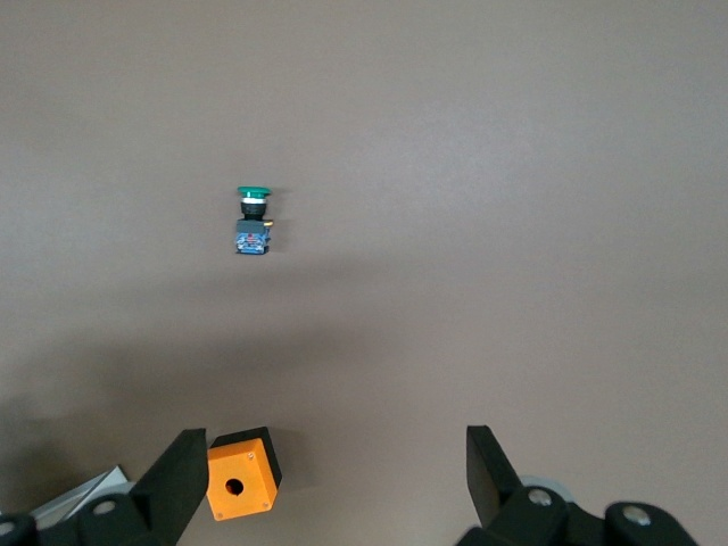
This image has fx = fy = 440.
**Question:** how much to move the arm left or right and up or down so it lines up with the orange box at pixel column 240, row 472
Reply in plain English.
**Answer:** To face the orange box at pixel column 240, row 472 head-on, the hand should translate 5.3 inches to the left and 8.5 inches down.

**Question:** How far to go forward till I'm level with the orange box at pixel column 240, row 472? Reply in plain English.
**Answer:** The axial distance from the jaws to the orange box at pixel column 240, row 472 is 13.1 inches.

